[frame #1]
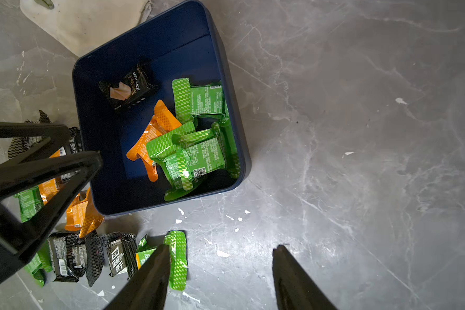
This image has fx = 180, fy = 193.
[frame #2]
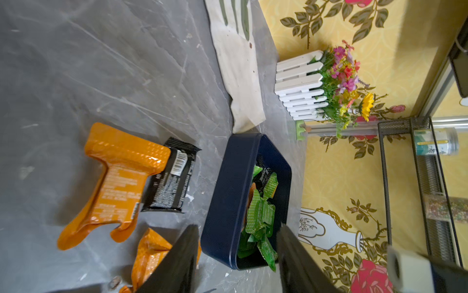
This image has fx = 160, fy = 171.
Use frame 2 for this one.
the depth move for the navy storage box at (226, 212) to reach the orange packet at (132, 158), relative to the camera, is closer
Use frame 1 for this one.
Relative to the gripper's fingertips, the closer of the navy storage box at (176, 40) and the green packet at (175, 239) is the green packet.
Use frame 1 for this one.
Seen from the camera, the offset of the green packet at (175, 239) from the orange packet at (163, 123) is 2 centimetres to the right, 15 centimetres down and 0 centimetres forward.
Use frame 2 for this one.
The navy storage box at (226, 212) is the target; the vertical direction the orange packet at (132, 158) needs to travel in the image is down.
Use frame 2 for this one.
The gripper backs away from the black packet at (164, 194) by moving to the right.
